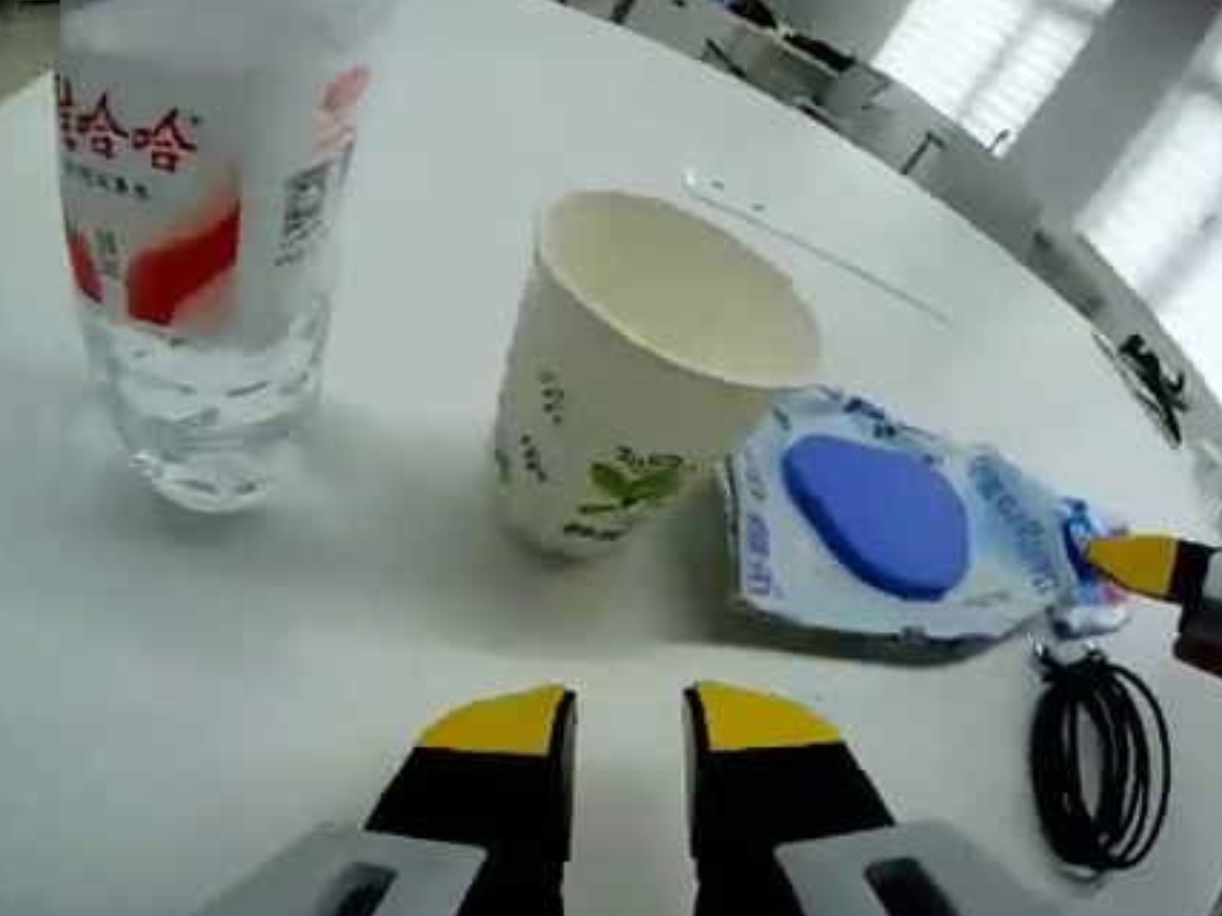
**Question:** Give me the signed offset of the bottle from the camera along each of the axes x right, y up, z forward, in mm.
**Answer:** (-63, 29, 67)

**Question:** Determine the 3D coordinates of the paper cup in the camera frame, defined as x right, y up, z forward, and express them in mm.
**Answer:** (3, 8, 112)

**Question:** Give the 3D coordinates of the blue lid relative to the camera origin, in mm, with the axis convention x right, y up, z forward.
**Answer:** (104, -36, 229)

